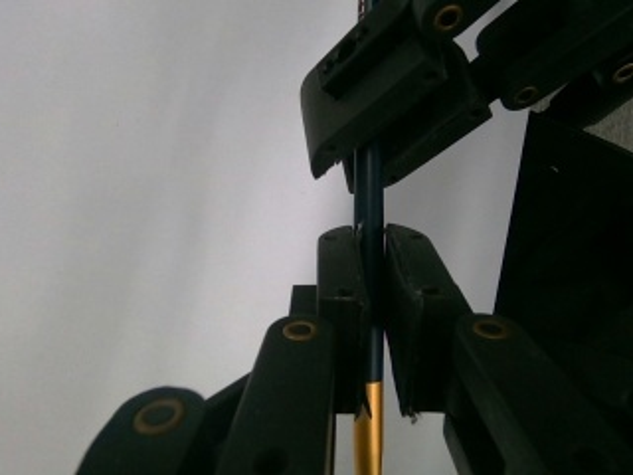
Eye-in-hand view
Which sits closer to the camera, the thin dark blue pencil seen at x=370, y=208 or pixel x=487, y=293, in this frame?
the thin dark blue pencil seen at x=370, y=208

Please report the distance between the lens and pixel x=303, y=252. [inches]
8.3 inches

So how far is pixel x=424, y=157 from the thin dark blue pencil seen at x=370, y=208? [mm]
20 millimetres

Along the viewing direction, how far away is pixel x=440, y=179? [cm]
22.5 centimetres

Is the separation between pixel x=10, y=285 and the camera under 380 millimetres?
yep

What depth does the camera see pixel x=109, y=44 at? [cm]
21.0 centimetres

